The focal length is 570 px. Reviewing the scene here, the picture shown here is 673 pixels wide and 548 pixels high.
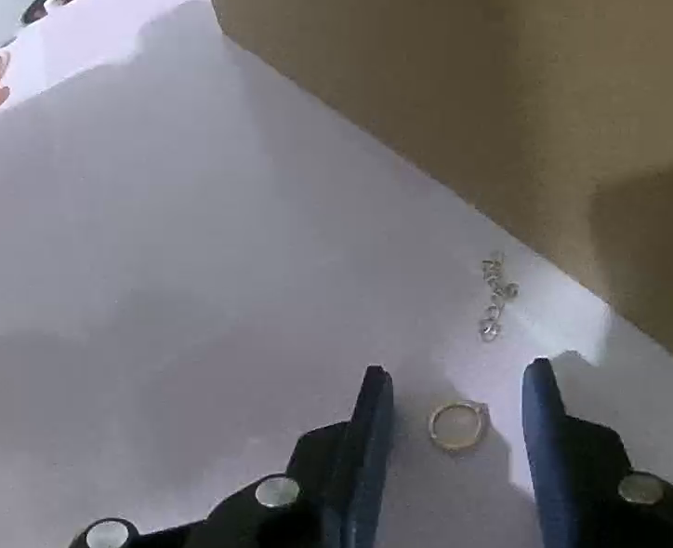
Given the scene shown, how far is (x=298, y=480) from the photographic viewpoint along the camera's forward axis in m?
0.086

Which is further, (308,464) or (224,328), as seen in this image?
(224,328)

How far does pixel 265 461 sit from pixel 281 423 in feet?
0.034

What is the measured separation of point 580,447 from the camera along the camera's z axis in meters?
0.086

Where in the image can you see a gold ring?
(456, 428)

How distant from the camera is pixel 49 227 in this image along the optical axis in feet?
0.652

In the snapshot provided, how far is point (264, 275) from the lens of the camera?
0.164 metres

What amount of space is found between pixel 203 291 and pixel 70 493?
71mm

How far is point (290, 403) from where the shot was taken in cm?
14.0

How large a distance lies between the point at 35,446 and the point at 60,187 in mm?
107

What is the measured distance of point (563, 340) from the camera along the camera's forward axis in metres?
0.133

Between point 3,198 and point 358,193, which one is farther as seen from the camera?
point 3,198

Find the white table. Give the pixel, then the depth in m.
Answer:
(107, 285), 0.176 m

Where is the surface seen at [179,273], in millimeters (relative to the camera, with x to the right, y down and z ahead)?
(-48, 0, 172)

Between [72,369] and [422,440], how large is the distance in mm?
106

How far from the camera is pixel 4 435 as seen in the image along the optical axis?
150 mm

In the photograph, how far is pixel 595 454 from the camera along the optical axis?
8.3 cm

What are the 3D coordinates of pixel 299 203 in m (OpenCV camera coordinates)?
(-0.012, -0.022, 0.178)

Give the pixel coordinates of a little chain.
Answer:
[496, 299]
